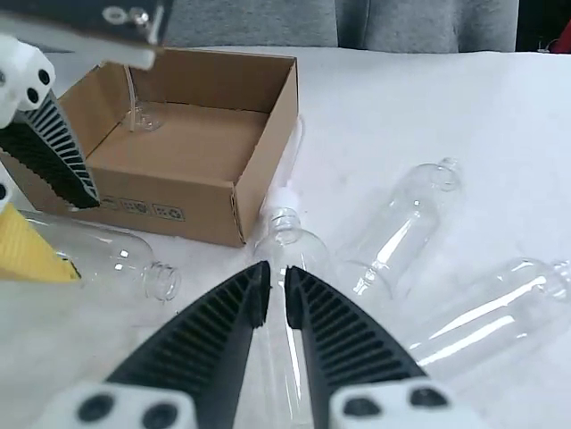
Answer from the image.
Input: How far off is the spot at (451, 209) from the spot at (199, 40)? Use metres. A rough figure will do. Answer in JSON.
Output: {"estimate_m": 0.39}
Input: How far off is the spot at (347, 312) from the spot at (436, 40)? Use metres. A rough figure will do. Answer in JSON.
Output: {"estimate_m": 0.47}
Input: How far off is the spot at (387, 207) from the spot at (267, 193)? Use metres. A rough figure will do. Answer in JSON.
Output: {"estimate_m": 0.09}
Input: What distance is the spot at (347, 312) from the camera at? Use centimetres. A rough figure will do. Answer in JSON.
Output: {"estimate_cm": 11}
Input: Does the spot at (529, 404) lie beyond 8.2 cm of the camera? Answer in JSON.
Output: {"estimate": true}
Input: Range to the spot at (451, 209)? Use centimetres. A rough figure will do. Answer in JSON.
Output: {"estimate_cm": 31}
